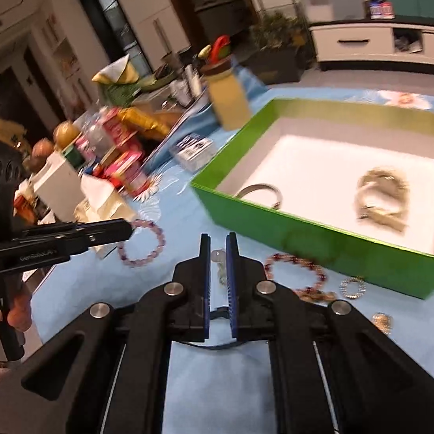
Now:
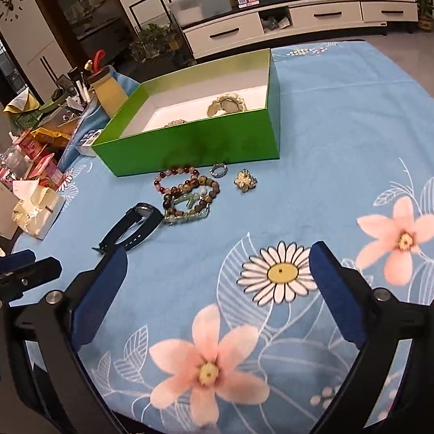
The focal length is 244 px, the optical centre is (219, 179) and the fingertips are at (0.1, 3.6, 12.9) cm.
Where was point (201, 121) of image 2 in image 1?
[354, 237]
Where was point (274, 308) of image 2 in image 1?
out of view
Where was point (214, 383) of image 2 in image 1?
out of view
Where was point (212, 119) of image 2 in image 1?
[368, 241]
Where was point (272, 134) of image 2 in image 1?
out of view
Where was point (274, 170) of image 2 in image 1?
[417, 321]
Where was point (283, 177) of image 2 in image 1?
[429, 344]
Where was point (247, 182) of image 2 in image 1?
[385, 331]
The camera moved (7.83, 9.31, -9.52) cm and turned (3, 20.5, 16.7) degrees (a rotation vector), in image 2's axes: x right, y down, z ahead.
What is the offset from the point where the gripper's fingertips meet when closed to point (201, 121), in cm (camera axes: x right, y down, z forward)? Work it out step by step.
In image 1: (354, 237)
Lens distortion: large, but it has little effect on this depth
Corrected for the turn = (354, 237) rotated by (-3, -20.5, -16.7) degrees = (268, 218)
Parallax in y = 218 − 121 = 97 px
Pixels from centre = 218 − 179 = 39 px
Depth = (focal length × move down − pixels from centre × move ahead) / parallax = (244 × 9.31 − 39 × (-9.52)) / 97 = (2271.64 − (-371.28)) / 97 = 2642.92 / 97 = 27.2 cm
Right of the camera ≈ -2.1 cm
Down from the camera ≈ -6.6 cm
From the fingertips = (right, down, depth) − fingertips = (-2.1, -6.6, 27.2) − (0.1, 3.6, 12.9) = (-2.2, -10.2, 14.3) cm
Between the fingers? no
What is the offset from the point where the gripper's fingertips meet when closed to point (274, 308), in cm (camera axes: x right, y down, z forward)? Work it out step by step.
In image 1: out of view, so can't triangulate
Depth by eye ≈ 17.8 cm
Right of the camera ≈ 4.5 cm
Down from the camera ≈ 10.7 cm
From the fingertips = (right, down, depth) − fingertips = (4.5, 10.7, 17.8) − (0.1, 3.6, 12.9) = (4.4, 7.1, 4.9) cm
Between the fingers? no
